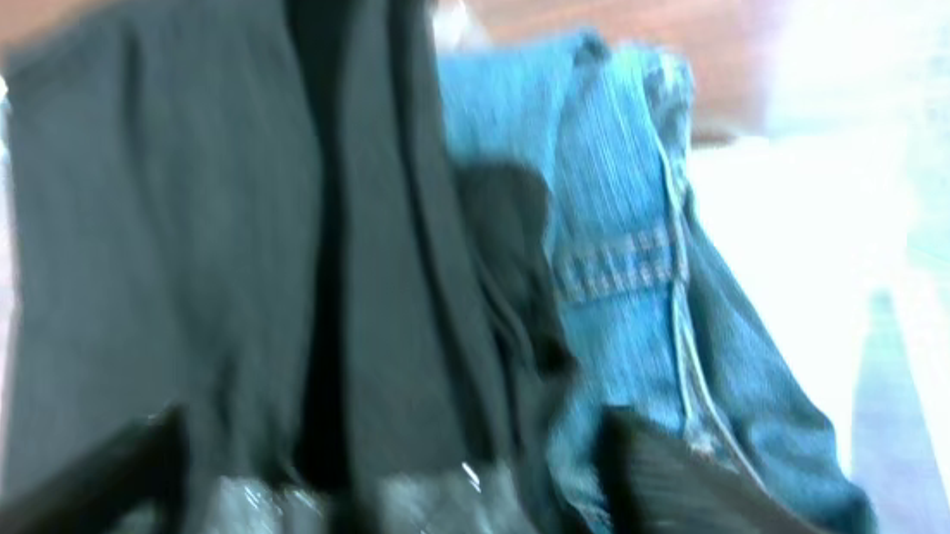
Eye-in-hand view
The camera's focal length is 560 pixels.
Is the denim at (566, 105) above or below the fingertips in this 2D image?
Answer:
Above
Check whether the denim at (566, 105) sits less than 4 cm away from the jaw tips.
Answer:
No
